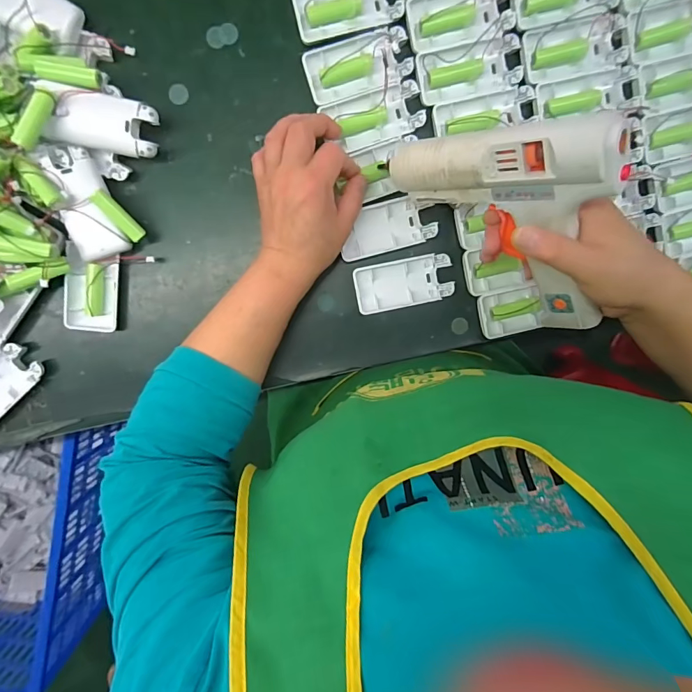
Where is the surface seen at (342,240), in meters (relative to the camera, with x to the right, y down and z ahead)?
(-0.003, -0.092, 0.365)

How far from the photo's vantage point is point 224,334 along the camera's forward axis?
358 mm

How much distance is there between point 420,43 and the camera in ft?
1.264

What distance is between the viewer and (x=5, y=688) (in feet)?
2.968

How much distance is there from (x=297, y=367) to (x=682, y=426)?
31.4 centimetres

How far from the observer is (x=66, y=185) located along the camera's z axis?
0.361 meters

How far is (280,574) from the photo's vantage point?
0.777 feet

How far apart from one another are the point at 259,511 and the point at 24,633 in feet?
3.964

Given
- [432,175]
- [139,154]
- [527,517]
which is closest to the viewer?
[527,517]

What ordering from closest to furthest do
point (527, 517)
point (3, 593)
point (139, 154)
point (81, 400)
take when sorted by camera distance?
1. point (527, 517)
2. point (139, 154)
3. point (81, 400)
4. point (3, 593)

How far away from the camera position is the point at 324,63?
38.1cm

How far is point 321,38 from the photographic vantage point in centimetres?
37.9

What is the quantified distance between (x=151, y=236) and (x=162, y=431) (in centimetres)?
20.0

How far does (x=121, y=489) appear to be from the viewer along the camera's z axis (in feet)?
1.045

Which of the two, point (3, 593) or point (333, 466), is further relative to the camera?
point (3, 593)

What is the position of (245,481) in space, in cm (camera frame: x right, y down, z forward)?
(-7.3, 9.9, 30.7)

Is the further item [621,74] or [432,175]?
[621,74]

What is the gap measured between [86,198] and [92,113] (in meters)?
0.069

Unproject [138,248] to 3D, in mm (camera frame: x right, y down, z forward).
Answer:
(-204, -96, 412)

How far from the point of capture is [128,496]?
0.313 m

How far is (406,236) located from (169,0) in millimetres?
300

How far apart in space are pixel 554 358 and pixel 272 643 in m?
1.201

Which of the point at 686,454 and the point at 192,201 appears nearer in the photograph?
the point at 686,454
